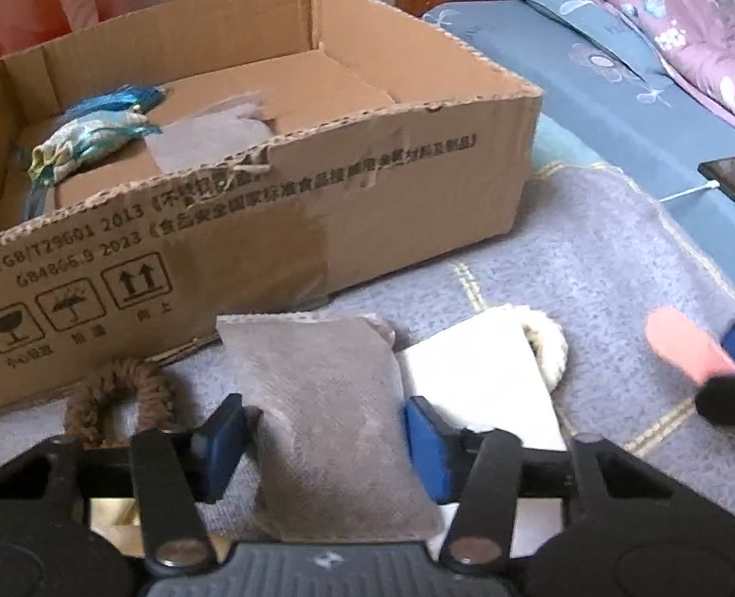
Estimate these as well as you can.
(1) What's the z-distance of the spot at pixel (362, 189) from the camera in millimeters?
Solution: About 168 mm.
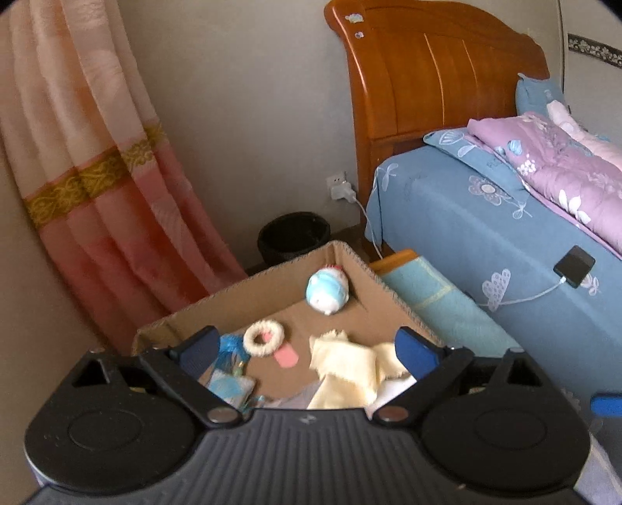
(2) What's the z-distance of the spot at pixel (160, 186) from the camera in millimeters?
Solution: About 511 mm.
